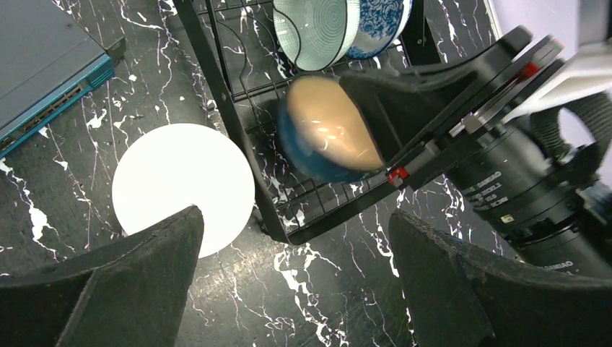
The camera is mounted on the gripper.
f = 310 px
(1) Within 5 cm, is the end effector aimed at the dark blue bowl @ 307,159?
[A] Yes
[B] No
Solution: [B]
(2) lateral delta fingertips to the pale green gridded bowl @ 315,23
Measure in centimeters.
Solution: right 1.9 cm
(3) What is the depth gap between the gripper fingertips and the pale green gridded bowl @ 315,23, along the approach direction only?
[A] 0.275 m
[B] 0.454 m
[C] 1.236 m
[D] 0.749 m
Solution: [A]
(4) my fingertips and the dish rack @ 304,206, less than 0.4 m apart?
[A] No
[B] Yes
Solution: [B]
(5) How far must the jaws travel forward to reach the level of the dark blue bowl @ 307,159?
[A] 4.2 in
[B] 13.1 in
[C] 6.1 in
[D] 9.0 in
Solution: [A]
